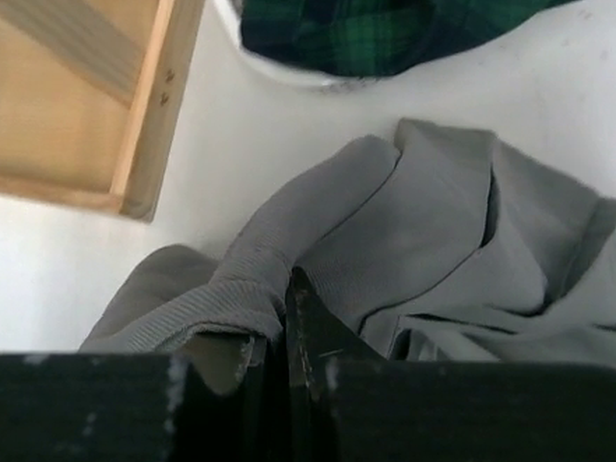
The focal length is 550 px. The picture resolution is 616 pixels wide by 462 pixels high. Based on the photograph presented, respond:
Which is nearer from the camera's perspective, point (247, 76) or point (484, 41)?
point (484, 41)

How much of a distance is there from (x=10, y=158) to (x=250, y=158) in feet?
0.823

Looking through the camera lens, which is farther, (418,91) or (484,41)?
(418,91)

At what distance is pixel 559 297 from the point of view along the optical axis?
1.218 ft

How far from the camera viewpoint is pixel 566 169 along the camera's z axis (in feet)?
1.403

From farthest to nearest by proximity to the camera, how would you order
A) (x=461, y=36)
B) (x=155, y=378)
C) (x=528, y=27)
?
(x=528, y=27) > (x=461, y=36) > (x=155, y=378)

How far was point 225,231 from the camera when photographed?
1.555 feet

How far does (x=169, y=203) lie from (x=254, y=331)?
0.402m

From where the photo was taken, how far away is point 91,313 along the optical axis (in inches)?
19.28

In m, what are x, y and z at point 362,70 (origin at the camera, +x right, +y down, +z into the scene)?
(0.033, -0.100, 0.343)

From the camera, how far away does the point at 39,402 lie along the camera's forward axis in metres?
0.039

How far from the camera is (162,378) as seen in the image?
1.56 inches

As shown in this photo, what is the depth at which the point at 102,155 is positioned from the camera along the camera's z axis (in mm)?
507

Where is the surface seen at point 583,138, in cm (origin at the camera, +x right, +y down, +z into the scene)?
(21.1, -7.1, 42.9)

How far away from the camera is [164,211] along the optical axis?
1.605ft

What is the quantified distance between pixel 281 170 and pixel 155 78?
13.2 centimetres

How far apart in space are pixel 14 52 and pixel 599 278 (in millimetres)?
572
